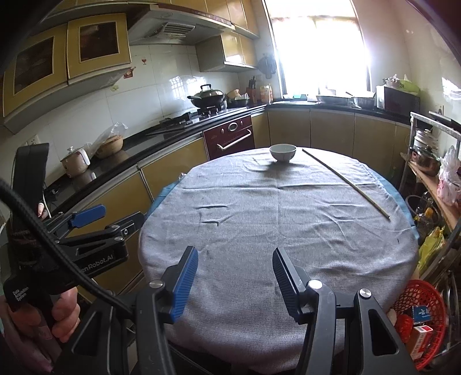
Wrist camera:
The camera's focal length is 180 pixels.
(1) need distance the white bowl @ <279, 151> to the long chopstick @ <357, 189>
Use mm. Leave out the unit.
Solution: 373
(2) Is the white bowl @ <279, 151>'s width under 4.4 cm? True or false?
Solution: False
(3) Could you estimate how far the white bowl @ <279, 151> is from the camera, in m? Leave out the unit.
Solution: 0.725
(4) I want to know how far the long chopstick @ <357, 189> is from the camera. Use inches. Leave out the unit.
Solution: 18.3
